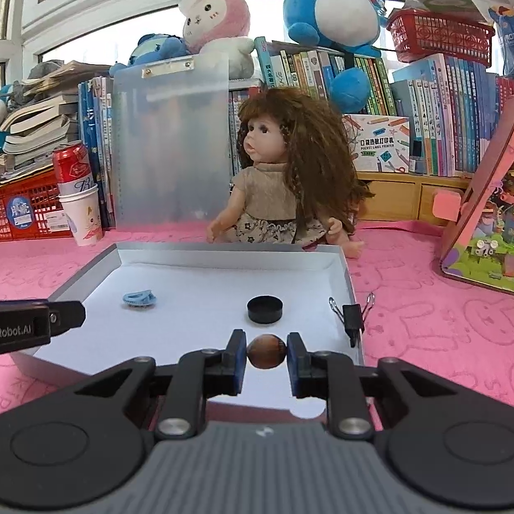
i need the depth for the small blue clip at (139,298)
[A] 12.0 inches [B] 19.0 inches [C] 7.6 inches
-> A
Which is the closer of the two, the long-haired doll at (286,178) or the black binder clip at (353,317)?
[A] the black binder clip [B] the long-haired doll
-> A
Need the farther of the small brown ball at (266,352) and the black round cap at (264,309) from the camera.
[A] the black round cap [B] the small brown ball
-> A
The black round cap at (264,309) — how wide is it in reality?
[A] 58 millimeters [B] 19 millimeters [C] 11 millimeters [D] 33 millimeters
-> D
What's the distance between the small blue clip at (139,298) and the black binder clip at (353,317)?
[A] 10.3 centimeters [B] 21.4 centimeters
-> B
